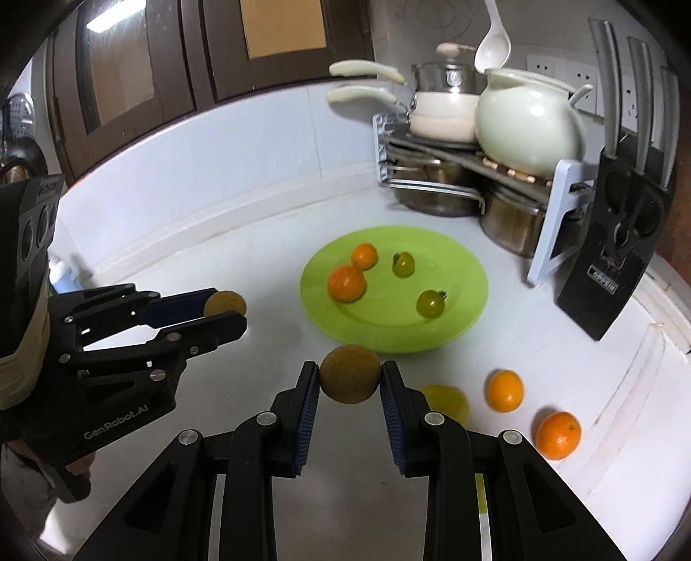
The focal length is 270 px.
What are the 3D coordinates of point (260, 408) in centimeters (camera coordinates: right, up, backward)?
(-8.1, -10.2, -21.8)

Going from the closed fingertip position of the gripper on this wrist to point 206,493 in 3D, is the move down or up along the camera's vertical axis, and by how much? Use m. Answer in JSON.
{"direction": "down", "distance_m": 0.019}

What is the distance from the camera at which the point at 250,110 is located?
1.224 feet

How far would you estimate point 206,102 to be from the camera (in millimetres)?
369

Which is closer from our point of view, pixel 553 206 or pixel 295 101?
pixel 553 206

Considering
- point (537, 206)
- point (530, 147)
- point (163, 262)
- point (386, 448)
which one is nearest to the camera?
point (386, 448)

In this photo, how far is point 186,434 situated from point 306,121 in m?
0.526

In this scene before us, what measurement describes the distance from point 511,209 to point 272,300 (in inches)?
13.48

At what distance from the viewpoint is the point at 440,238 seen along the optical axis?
349 mm

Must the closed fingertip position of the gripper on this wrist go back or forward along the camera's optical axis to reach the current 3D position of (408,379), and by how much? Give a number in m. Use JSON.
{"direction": "forward", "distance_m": 0.097}

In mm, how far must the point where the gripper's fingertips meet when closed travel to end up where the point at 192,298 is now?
107

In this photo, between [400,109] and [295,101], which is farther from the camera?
[400,109]

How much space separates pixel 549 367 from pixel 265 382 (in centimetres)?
28.4

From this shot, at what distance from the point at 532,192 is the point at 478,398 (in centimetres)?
22.3

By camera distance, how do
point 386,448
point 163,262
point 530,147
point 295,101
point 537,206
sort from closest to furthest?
point 386,448 < point 530,147 < point 537,206 < point 295,101 < point 163,262

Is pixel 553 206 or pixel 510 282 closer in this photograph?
pixel 553 206

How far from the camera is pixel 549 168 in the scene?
0.210m

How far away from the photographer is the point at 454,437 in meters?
0.064

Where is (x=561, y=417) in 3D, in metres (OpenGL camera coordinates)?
(0.165, -0.095, -0.141)

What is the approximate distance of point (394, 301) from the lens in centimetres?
29.2

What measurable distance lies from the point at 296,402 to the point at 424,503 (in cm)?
14.9

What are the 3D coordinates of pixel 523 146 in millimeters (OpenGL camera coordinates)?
(191, 164, -212)

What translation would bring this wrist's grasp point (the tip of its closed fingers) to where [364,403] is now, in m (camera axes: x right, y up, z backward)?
(0.012, -0.055, -0.085)

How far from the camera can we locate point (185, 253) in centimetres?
45.3

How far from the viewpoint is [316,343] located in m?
0.267

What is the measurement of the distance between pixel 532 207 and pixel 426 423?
33.0cm

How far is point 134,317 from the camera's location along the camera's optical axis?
4.81 inches
